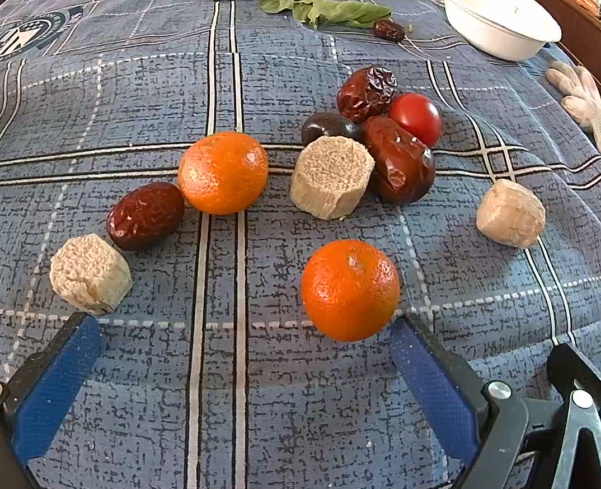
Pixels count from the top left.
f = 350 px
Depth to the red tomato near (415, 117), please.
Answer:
about 15.8 cm
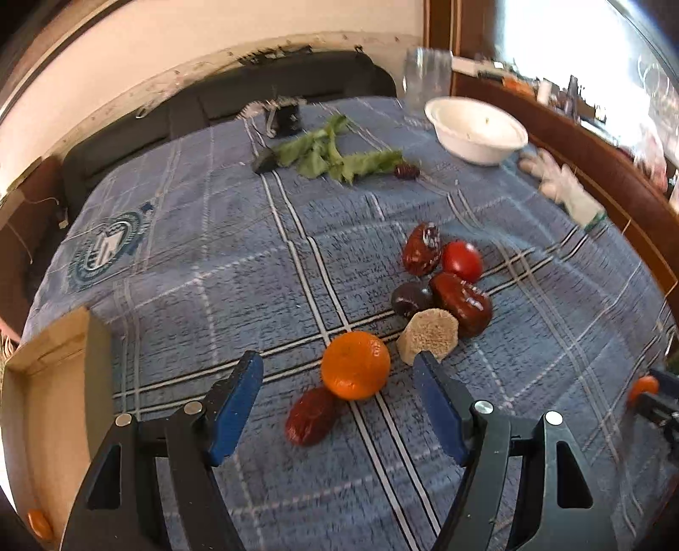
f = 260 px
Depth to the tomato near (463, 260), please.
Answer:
about 16.0 cm
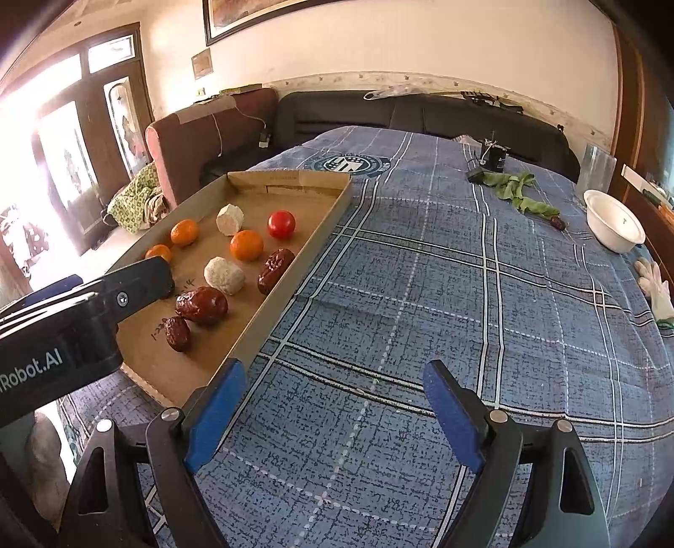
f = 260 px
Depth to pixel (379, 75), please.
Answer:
about 114.4 cm
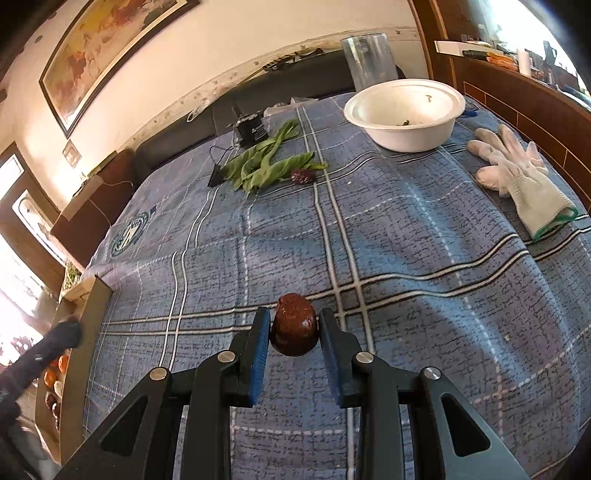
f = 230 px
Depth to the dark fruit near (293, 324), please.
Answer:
about 10.9 cm
